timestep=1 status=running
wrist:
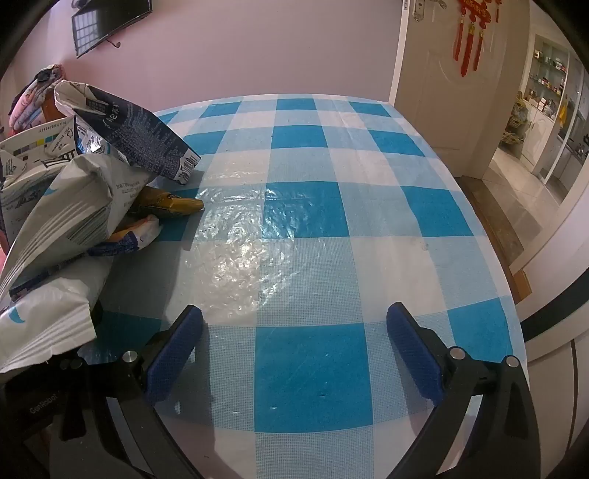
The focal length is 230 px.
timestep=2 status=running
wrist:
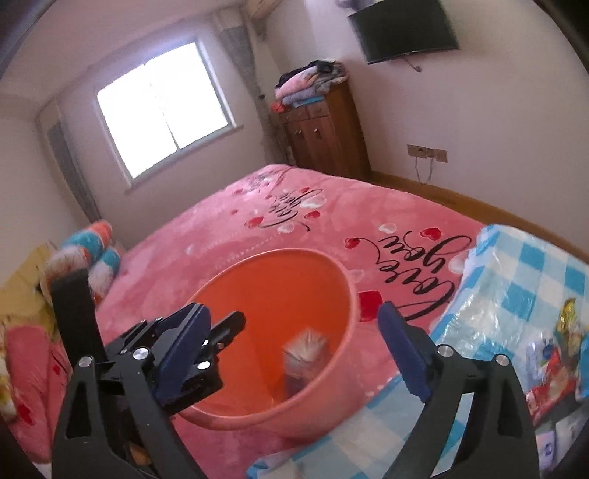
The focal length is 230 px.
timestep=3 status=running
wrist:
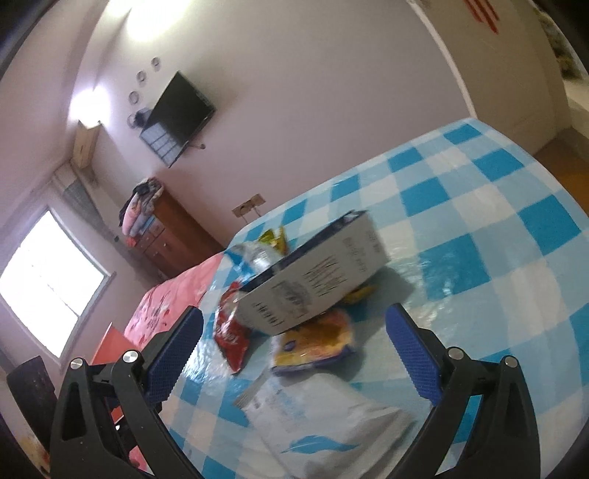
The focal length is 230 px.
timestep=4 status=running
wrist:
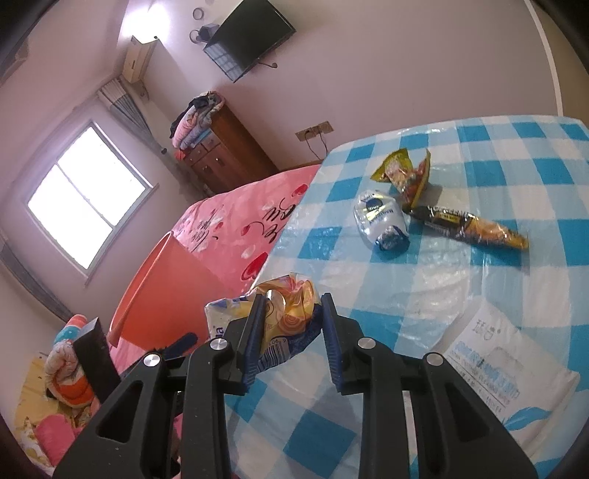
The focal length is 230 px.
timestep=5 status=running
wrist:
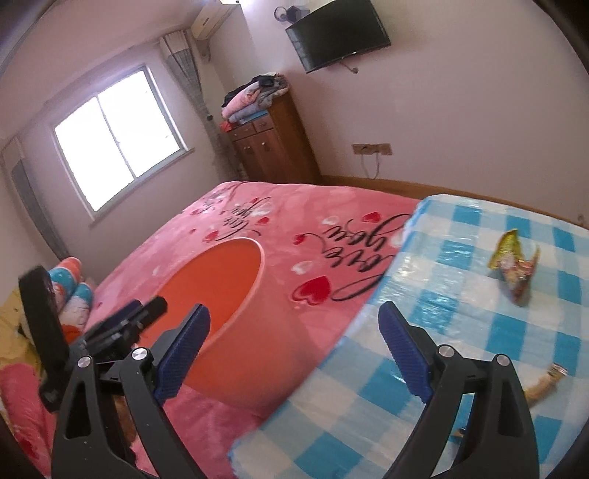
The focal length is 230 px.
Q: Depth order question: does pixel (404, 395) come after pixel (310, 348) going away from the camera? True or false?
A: False
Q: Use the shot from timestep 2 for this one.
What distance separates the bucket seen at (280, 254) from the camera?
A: 0.29 m
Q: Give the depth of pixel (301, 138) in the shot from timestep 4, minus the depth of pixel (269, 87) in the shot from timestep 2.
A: -0.45 m
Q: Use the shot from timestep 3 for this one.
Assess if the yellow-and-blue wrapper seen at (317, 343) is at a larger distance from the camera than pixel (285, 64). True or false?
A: False
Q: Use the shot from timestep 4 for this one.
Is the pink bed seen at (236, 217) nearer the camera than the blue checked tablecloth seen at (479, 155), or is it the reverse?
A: The blue checked tablecloth
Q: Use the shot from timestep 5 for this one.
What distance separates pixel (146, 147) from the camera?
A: 2.04 m
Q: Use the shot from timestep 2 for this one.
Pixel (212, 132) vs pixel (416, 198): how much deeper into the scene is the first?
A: 1.63 m
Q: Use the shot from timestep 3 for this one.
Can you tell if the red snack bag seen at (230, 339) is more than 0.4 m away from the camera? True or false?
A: False
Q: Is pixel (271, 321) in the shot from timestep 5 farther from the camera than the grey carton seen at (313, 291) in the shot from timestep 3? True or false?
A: True
